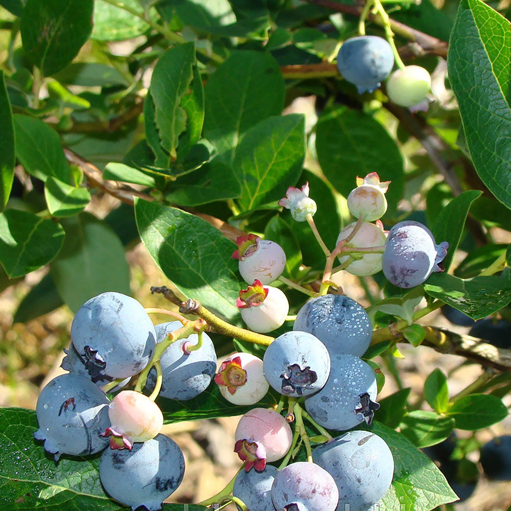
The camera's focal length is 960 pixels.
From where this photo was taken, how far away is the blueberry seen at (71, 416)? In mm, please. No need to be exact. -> approx. 174 millimetres
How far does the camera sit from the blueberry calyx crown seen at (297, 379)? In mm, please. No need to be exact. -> approx. 172 millimetres
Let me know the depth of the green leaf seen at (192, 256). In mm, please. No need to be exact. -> approx. 209 millimetres
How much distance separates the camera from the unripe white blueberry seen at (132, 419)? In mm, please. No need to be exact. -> approx. 169 millimetres
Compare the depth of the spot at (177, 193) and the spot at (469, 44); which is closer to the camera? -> the spot at (469, 44)
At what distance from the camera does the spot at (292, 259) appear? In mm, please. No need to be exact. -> approx. 227 millimetres
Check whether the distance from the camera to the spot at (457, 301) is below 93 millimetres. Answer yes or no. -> no
